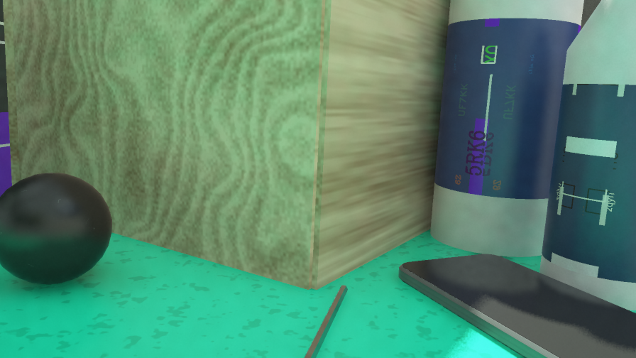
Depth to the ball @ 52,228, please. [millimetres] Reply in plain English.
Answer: It's roughly 241 mm from the lens.
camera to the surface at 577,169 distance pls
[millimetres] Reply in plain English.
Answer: Its depth is about 275 mm.
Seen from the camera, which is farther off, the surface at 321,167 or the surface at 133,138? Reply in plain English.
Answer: The surface at 133,138 is more distant.
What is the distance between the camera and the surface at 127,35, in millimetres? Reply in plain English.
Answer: It's about 328 mm away.
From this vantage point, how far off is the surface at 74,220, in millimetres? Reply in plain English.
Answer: The camera is 247 mm from the surface at 74,220.
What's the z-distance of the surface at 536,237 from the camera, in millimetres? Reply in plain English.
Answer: It's about 351 mm away.
